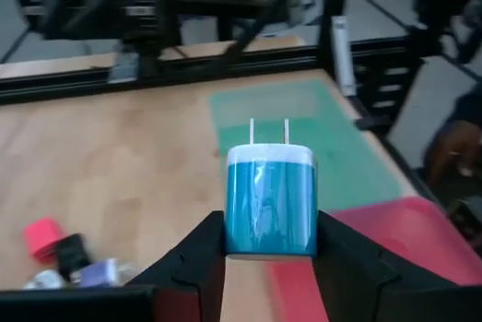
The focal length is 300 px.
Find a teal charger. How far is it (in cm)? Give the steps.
Position in the image: (270, 211)
Endpoints: (271, 144), (271, 258)
Span in the image = 258 - 144 = 114 px
Actual span ≈ 3.4 cm
Depth = focal length · actual span / span in the image = 300 · 3.4 / 114 = 8.9 cm
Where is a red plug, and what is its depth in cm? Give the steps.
Position in the image: (43, 233)
Endpoints: (35, 221), (54, 259)
Span in the image = √((54 - 35)² + (259 - 221)²) = 42 px
Actual span ≈ 4.9 cm
Depth = focal length · actual span / span in the image = 300 · 4.9 / 42 = 35.0 cm
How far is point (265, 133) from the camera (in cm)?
49.5
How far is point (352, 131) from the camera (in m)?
0.453
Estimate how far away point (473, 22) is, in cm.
57.9
